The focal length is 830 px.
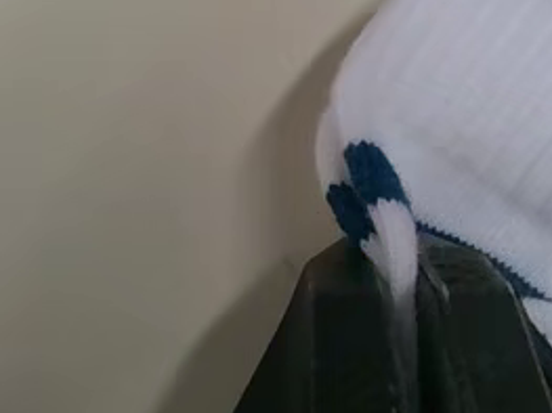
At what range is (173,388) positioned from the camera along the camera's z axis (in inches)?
3.65

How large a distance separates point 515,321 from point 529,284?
24 mm

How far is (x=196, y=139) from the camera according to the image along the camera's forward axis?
10.1 cm

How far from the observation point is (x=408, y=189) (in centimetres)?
9.6

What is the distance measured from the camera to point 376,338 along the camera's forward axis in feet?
0.23

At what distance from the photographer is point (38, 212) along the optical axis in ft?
0.30

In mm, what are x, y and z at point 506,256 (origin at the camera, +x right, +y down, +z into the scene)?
(27, 6, 95)

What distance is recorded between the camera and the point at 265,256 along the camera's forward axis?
0.10 m

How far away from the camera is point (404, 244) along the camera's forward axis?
0.08m

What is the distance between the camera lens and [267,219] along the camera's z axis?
0.10 metres

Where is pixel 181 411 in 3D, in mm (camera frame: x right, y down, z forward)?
(-10, 23, 92)

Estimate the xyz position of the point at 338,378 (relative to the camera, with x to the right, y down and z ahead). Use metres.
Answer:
(0.005, 0.014, 0.066)

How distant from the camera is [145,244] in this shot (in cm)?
9.6

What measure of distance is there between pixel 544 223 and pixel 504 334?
0.03 meters

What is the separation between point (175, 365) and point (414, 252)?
0.101 ft
